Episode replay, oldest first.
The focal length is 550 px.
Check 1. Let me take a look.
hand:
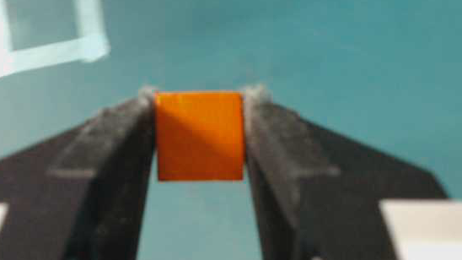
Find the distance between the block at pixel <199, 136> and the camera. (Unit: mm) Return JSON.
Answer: {"estimate_mm": 149}
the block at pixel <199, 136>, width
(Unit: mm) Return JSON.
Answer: {"estimate_mm": 24}
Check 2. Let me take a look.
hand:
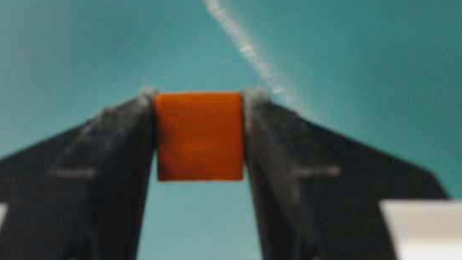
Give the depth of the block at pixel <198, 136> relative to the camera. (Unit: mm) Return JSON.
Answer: {"estimate_mm": 150}
